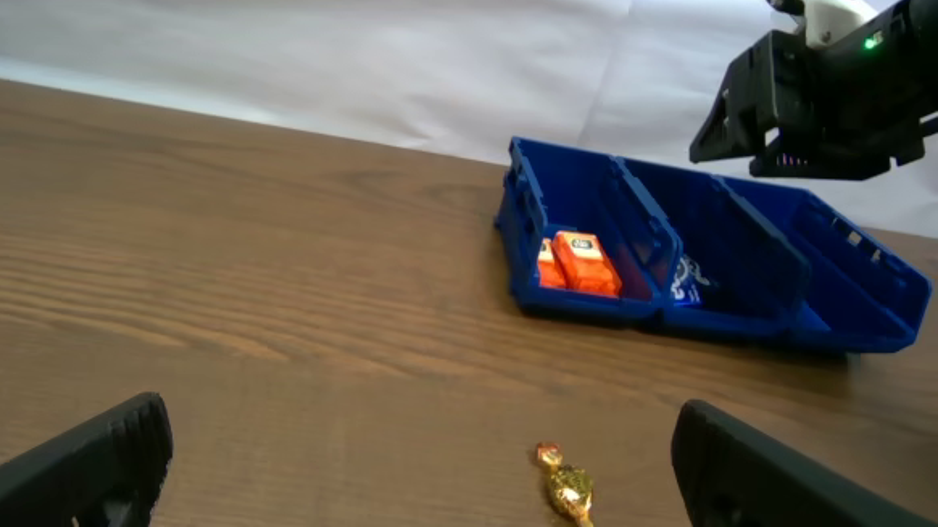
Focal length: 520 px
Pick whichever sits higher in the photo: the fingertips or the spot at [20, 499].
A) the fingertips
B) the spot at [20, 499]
A) the fingertips

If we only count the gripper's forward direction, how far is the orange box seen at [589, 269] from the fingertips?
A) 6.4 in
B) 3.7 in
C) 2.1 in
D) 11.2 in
D) 11.2 in

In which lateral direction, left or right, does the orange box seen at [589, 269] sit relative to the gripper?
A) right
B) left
A) right

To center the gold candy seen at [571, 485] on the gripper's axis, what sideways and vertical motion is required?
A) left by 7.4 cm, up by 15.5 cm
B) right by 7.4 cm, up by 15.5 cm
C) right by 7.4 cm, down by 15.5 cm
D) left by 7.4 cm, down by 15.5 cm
C) right by 7.4 cm, down by 15.5 cm

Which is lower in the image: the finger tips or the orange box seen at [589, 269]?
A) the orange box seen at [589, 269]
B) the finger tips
B) the finger tips

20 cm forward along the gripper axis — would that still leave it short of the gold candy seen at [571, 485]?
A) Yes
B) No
B) No

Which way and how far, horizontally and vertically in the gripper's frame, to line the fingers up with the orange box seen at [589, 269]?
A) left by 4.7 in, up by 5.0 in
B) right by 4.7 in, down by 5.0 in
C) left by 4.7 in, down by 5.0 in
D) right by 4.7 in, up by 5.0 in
B) right by 4.7 in, down by 5.0 in

